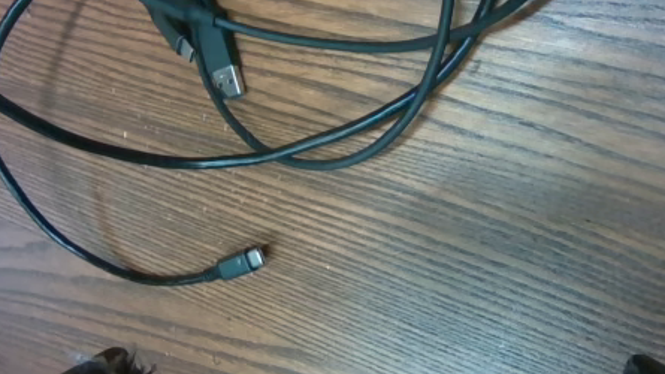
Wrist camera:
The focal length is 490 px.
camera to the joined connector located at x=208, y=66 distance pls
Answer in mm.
The camera is 220 mm from the joined connector located at x=208, y=66.
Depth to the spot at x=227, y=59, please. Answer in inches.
Estimated at 8.5 in.
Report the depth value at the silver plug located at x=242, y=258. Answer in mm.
Looks like 231 mm.
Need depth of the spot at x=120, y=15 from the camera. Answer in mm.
It's roughly 250 mm from the lens.
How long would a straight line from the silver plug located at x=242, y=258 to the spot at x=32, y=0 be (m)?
About 0.176 m.
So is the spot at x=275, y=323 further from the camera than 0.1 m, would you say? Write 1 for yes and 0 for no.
1
